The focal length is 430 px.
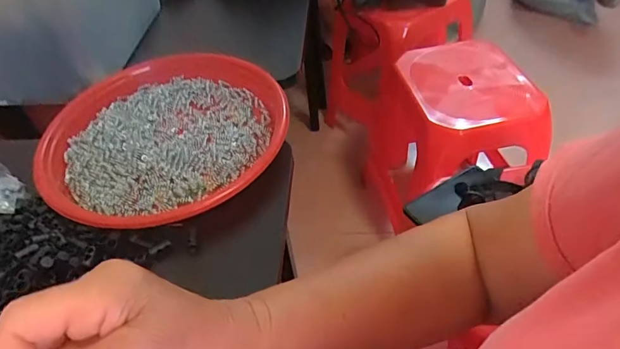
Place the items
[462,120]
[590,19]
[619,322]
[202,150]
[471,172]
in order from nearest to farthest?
[619,322] → [202,150] → [471,172] → [462,120] → [590,19]

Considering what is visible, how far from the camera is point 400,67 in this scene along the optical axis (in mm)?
1013

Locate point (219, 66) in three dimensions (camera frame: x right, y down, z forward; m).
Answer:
(-0.101, -0.120, 0.474)

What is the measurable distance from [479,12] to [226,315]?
6.966 ft

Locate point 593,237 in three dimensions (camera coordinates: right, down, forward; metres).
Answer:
(0.162, 0.036, 0.245)

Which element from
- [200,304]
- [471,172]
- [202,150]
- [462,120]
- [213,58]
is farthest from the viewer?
[462,120]

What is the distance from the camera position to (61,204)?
359 mm

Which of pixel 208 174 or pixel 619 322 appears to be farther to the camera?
pixel 208 174

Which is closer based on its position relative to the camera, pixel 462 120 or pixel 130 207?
pixel 130 207

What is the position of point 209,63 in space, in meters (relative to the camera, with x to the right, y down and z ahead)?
(-0.112, -0.123, 0.476)

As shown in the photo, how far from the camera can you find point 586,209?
0.822 ft

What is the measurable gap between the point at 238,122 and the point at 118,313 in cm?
26.7

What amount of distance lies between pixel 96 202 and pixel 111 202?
14mm

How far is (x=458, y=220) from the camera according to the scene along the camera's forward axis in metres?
0.36

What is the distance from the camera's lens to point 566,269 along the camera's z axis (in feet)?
0.85

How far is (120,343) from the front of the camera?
194 millimetres

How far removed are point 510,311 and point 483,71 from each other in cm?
77.6

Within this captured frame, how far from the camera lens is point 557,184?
27.1 centimetres

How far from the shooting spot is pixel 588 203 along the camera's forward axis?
0.25 m

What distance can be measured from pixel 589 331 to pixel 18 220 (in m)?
0.41

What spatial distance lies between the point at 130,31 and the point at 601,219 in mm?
606

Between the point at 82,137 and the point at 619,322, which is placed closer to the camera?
the point at 619,322

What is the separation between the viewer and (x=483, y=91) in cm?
88.2
